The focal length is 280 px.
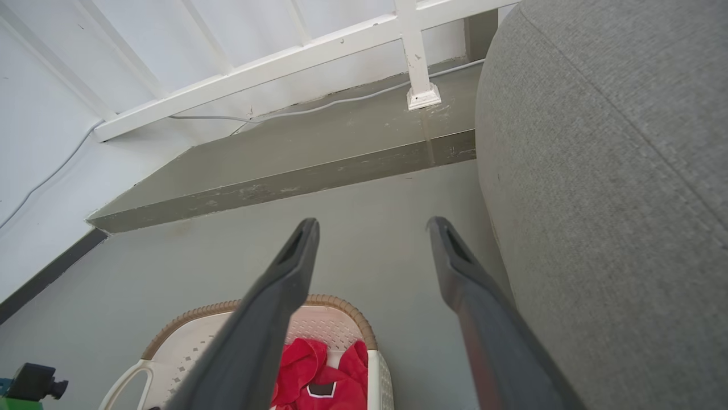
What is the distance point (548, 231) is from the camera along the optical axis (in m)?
0.163

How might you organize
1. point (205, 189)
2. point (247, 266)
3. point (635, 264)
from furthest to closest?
point (205, 189), point (247, 266), point (635, 264)

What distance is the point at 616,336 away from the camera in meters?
0.114

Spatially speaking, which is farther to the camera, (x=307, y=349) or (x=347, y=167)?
(x=347, y=167)

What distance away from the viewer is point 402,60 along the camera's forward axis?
29.62 inches

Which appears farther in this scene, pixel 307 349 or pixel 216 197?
pixel 216 197

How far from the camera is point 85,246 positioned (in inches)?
31.99

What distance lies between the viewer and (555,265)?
15.8cm

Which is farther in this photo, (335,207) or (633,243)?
(335,207)

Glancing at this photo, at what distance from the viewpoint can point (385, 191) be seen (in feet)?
1.882

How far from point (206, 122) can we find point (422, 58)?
0.671 m

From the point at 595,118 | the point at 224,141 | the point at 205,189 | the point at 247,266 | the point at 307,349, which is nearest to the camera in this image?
the point at 595,118

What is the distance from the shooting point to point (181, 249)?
67.4 cm

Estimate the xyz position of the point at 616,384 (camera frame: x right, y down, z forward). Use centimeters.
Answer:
(10.7, 7.6, 11.3)

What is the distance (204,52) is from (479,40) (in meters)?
0.735

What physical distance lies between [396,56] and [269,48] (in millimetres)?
351

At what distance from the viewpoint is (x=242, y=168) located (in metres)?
0.684

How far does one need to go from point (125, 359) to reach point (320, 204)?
0.477 m

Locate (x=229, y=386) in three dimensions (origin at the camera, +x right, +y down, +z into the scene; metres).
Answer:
(-0.027, 0.037, 0.056)

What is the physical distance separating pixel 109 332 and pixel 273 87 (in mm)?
736

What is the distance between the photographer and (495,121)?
24.5 cm

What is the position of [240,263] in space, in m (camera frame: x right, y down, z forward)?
(-0.256, 0.121, 0.579)

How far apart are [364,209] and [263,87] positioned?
0.561m
